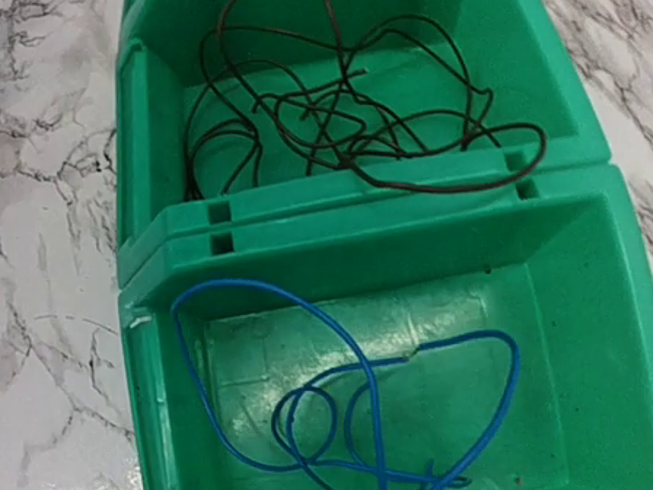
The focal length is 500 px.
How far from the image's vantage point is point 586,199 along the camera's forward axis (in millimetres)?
138

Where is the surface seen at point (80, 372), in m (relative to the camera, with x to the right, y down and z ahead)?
(-0.115, 0.059, 0.210)

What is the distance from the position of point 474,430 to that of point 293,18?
0.195 m

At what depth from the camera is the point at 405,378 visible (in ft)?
0.654

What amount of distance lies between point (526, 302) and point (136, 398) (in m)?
0.163

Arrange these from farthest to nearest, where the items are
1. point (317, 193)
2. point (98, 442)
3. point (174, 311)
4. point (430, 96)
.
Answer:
point (430, 96) > point (98, 442) > point (174, 311) > point (317, 193)

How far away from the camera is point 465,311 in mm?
205

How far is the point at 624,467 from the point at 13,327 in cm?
27.2

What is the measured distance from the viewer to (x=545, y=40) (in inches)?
6.07

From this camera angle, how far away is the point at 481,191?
0.452 feet

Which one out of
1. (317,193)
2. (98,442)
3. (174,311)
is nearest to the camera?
(317,193)

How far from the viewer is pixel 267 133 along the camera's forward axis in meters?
0.235

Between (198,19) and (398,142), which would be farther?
(398,142)

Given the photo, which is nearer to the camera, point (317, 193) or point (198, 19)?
point (317, 193)

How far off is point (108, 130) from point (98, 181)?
3.0 centimetres

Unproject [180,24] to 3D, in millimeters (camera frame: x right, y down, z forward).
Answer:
(-64, -98, 202)

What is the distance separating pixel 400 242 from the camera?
0.491 feet

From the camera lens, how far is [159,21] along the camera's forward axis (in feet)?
0.644

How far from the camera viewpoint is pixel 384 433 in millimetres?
193

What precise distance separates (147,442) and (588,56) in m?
0.289

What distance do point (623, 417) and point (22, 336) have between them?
0.261 meters

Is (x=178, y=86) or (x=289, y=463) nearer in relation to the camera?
(x=289, y=463)

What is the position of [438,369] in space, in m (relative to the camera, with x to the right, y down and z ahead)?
(0.046, 0.051, 0.199)
